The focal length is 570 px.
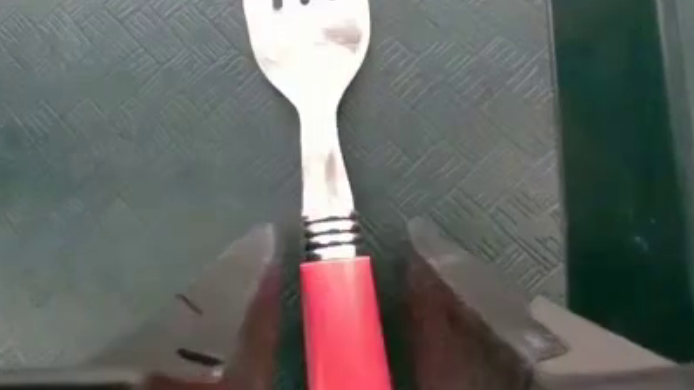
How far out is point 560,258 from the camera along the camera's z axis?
0.112m

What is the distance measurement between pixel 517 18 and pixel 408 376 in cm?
7.6

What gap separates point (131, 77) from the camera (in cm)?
13.0

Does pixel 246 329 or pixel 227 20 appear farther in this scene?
pixel 227 20

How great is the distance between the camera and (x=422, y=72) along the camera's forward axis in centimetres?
12.3

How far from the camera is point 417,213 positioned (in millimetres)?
117

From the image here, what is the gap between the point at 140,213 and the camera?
12.4 centimetres

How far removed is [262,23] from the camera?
0.121 meters

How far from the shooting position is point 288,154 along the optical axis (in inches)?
4.81

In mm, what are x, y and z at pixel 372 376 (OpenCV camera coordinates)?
(4, 31, 100)

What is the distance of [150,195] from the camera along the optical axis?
12.4cm

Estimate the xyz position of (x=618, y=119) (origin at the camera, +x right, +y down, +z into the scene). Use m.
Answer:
(0.051, -0.014, 0.111)

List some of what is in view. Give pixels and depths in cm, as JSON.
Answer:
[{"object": "pink handle", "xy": [347, 352], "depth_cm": 10.0}]

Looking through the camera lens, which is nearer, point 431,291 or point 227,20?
point 431,291

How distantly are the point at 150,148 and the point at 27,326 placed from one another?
0.048 metres

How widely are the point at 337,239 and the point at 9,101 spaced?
0.299 ft

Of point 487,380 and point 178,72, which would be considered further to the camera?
point 178,72

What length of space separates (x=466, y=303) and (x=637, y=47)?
67 millimetres
